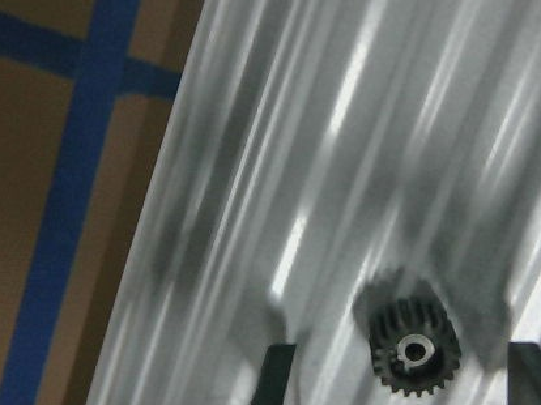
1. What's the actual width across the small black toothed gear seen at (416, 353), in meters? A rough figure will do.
Approx. 0.02m.
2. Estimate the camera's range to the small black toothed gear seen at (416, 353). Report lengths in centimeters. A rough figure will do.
Approx. 15cm.
